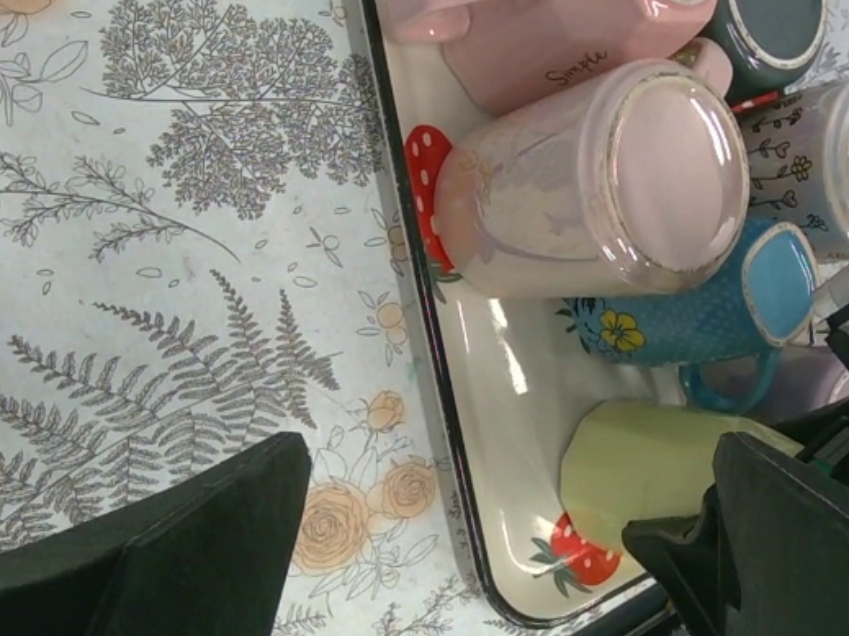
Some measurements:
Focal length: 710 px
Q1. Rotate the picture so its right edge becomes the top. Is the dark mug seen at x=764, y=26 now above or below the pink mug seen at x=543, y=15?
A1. above

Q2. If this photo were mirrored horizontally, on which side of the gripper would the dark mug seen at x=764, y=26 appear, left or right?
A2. left

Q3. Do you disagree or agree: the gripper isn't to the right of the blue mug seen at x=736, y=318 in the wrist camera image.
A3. agree

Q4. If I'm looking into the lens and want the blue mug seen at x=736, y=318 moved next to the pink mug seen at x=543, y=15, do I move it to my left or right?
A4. right

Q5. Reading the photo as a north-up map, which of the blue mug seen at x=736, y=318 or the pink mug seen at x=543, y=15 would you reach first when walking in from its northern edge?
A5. the pink mug

